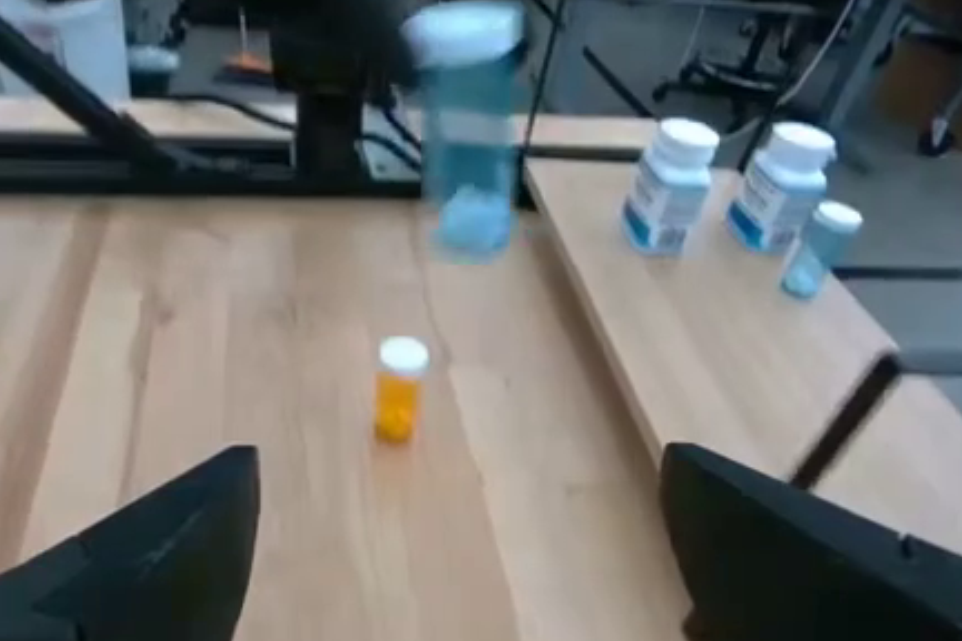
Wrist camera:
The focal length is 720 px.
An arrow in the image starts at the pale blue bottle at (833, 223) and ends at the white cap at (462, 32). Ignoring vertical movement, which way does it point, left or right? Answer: left
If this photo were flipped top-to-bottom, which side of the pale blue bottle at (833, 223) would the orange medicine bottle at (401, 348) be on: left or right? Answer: left
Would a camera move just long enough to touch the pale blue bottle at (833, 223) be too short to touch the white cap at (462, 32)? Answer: no
